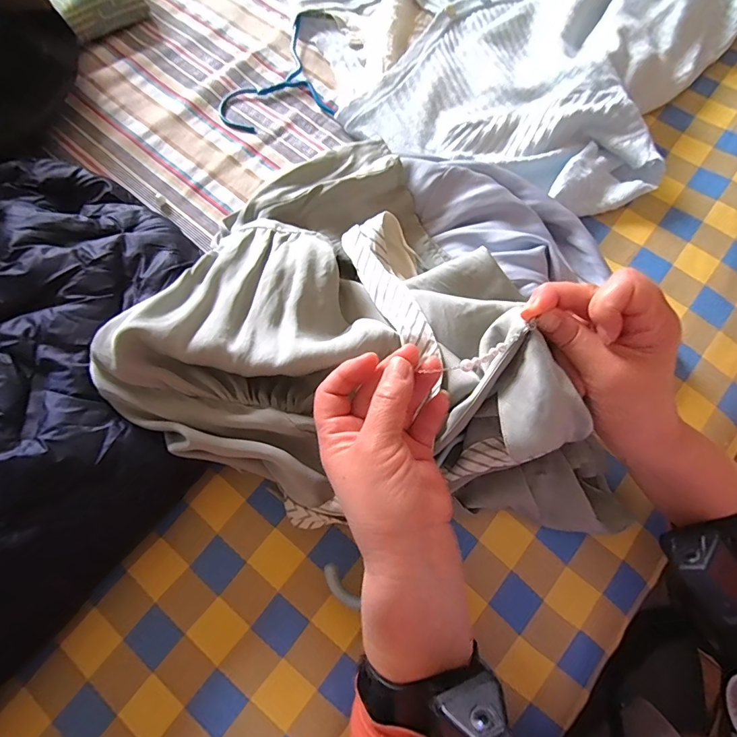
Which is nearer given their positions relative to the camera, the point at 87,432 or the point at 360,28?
the point at 87,432

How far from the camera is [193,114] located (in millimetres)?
459

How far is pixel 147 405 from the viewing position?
282mm

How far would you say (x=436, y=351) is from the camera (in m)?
0.31

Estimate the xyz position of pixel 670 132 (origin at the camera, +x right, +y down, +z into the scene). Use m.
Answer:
(0.319, -0.250, 0.455)

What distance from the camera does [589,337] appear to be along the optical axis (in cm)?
25.0

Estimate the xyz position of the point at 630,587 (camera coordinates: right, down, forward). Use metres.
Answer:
(0.203, 0.170, 0.333)

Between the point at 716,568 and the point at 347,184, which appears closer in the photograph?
the point at 716,568

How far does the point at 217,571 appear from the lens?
0.33m

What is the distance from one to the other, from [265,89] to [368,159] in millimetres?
177

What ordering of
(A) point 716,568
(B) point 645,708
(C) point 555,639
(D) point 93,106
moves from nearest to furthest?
(A) point 716,568, (C) point 555,639, (B) point 645,708, (D) point 93,106

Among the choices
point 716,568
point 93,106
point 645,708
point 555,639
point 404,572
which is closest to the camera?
point 404,572

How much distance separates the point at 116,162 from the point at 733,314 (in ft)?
2.02

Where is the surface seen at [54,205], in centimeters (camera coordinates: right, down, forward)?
(-27.0, -14.1, 37.1)

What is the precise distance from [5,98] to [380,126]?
1.270ft

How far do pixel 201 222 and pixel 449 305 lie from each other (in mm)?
261

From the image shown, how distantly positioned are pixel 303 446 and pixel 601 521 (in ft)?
0.72

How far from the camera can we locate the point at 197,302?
29.4cm

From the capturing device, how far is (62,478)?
0.28 meters

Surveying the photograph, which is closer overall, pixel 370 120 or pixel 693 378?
pixel 693 378

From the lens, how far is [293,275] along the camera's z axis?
32.2 centimetres

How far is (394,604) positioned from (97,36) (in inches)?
25.35

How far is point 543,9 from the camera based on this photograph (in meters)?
0.47
